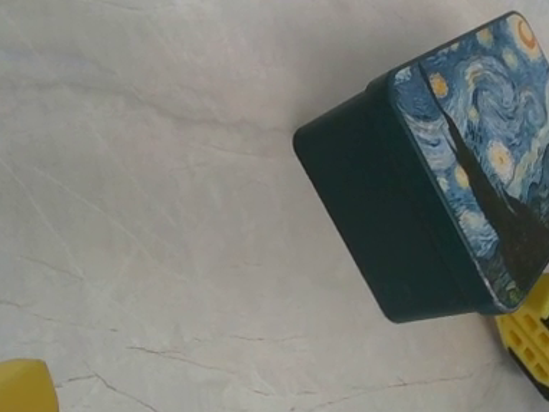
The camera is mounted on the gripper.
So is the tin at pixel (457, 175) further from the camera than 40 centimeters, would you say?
Nope

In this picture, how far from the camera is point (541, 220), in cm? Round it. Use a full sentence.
The z-distance from the camera to point (541, 220) is 29 centimeters.

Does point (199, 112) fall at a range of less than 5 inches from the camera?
Nope

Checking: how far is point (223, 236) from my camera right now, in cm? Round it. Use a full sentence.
From where the picture was taken, point (223, 236) is about 27 centimeters away.

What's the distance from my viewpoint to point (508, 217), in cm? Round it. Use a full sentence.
Point (508, 217) appears at a camera distance of 28 centimeters.

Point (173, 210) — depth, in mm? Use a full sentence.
From the viewpoint of this photo, point (173, 210) is 256 millimeters away.

